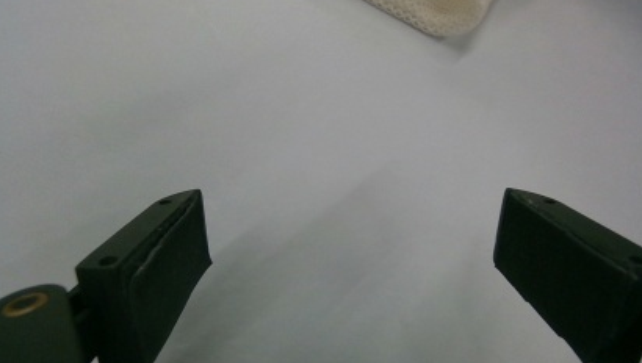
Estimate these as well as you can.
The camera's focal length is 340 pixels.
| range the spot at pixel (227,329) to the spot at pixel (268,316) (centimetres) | 1.4 |
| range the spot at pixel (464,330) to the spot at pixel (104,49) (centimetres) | 19.7 |
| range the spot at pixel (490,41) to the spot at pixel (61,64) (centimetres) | 23.6 |
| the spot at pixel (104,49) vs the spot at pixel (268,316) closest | spot at pixel (268,316) |
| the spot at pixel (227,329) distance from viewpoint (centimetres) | 11.5 |
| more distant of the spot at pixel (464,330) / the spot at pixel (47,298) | spot at pixel (464,330) |
